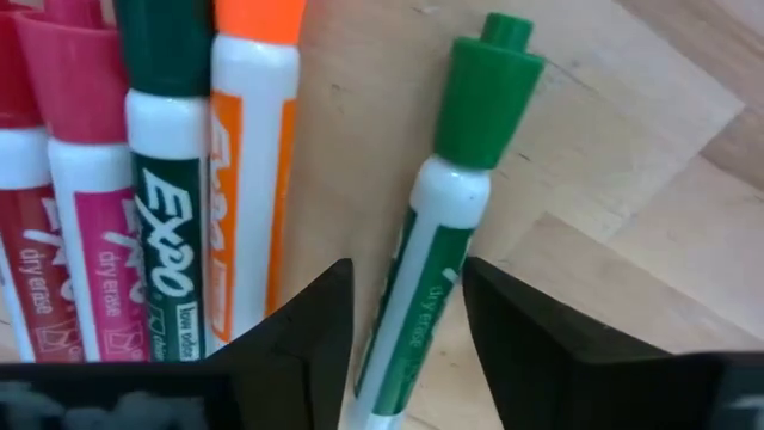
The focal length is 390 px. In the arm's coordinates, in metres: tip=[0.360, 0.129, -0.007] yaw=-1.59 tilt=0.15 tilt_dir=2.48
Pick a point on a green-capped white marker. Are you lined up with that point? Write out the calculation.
Green-capped white marker: pixel (436, 227)
Going straight down, the gripper lands at: (417, 278)
Offset right in the image ~ 0.004 m
Offset up in the image ~ 0.022 m
Image right, in the arm's axes = (cos(yaw), sin(yaw)) = (cos(-1.59), sin(-1.59)) = (-0.019, -1.000)
Image up, in the arm's axes = (-sin(yaw), cos(yaw)) = (1.000, -0.019)
Move = offset right * image right + offset up * image up = 0.004 * (-0.019, -1.000) + 0.022 * (1.000, -0.019) = (0.022, -0.004) m
New position = tip + move = (0.360, 0.129) + (0.022, -0.004) = (0.382, 0.125) m
Distance to move = sqrt(0.022**2 + (-0.004)**2) = 0.022 m
Lined up (within 0.02 m)? 0.022 >= 0.02, so no
